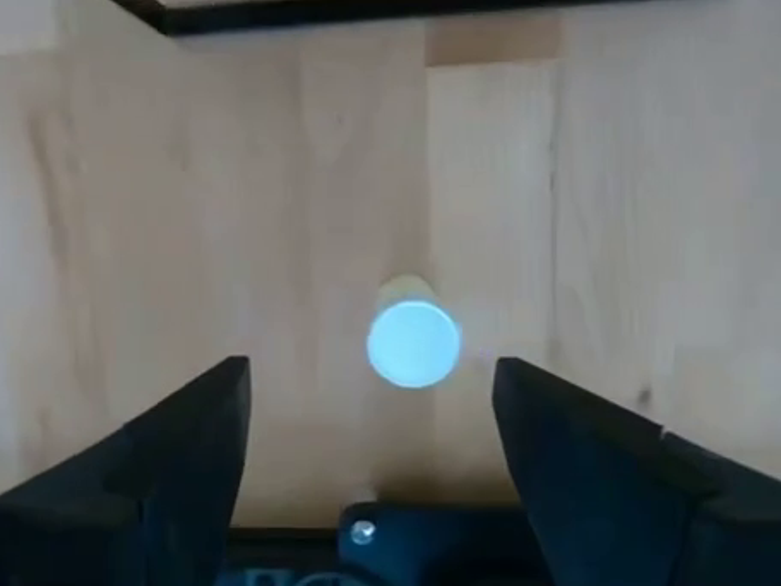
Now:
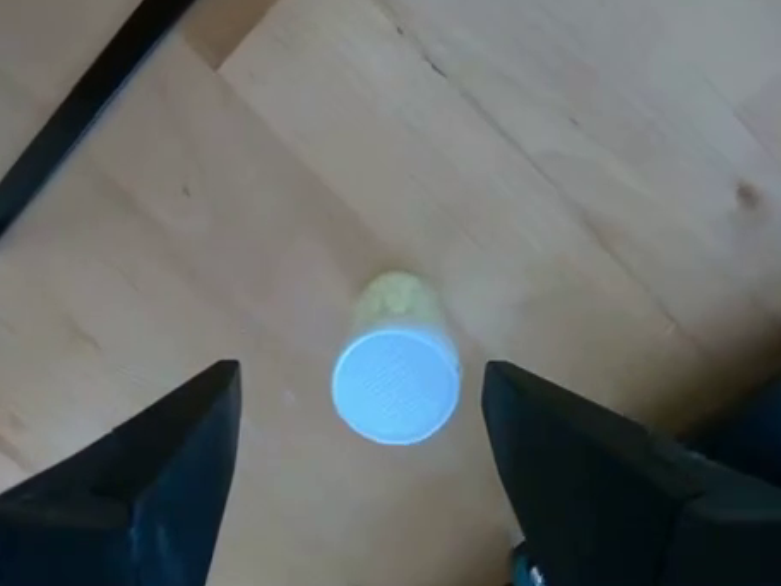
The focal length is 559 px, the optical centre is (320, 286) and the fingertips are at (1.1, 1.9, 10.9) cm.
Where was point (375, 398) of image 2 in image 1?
[398, 344]
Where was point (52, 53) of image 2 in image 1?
out of view
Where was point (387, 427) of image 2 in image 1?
[392, 365]
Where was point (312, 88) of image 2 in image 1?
[473, 132]
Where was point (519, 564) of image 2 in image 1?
[348, 516]
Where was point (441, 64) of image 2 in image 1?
[557, 184]
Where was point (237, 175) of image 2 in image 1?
[381, 142]
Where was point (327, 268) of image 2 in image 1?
[383, 247]
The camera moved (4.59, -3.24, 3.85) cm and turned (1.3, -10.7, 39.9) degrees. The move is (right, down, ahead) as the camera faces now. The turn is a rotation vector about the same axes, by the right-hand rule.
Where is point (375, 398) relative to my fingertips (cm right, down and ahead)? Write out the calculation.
Match in image 1: (398, 344)
Lens distortion: small
With the camera's turn undone = (398, 344) rotated by (-1.3, 10.7, -39.9) degrees = (525, 256)
Parallax in x = 525 − 375 = 150 px
Pixels from centre = 525 − 320 = 205 px
Depth = (focal length × move right − pixels from centre × move ahead) ÷ parallax = (559 × 4.59 − 205 × 3.85) ÷ 150 = (2565.81 − 789.25) ÷ 150 = 1776.56 ÷ 150 = 11.8 cm
Right of the camera = (x − centre x) × depth ÷ focal length = (375 − 320) × 11.8 ÷ 559 = 1.2 cm
Down from the camera = (y − centre y) × depth ÷ focal length = (398 − 286) × 11.8 ÷ 559 = 2.4 cm
Offset = (right, down, depth) − fingertips = (1.2, 2.4, 11.8) − (1.1, 1.9, 10.9) = (0.1, 0.5, 0.9) cm
Would closing now pinch that exact spot? maybe
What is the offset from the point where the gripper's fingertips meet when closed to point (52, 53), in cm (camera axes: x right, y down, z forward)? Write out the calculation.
Match in image 1: out of view, so can't triangulate
Depth ≈ 16.8 cm
Right of the camera ≈ -8.2 cm
Down from the camera ≈ -7.1 cm
Offset = (right, down, depth) − fingertips = (-8.2, -7.1, 16.8) − (1.1, 1.9, 10.9) = (-9.3, -9.0, 5.9) cm
Would closing now pinch that exact spot? no
